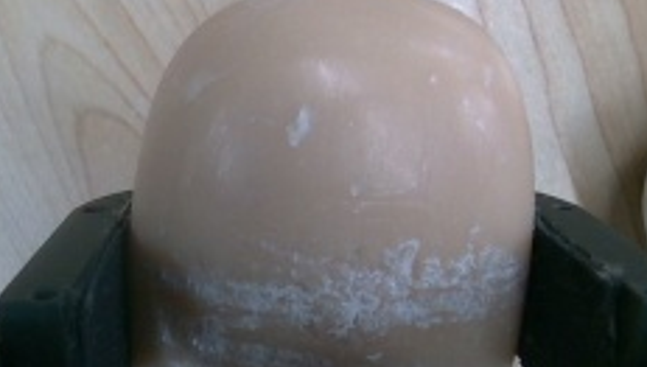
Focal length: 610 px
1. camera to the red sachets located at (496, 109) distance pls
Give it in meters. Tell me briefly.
I'd need a view that shows the red sachets, and this one doesn't.
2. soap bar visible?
Yes
